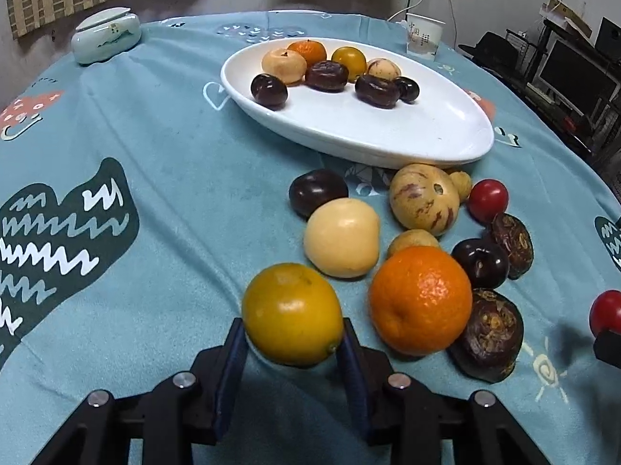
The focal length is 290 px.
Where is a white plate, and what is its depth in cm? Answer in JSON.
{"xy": [409, 127], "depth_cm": 23.2}
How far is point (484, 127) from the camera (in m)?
0.210
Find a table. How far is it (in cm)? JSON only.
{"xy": [175, 215], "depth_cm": 15.8}
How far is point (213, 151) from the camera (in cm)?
19.5
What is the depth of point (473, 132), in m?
0.219
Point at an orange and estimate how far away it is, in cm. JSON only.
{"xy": [421, 299], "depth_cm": 9.9}
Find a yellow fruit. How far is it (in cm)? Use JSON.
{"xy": [292, 314], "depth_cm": 9.6}
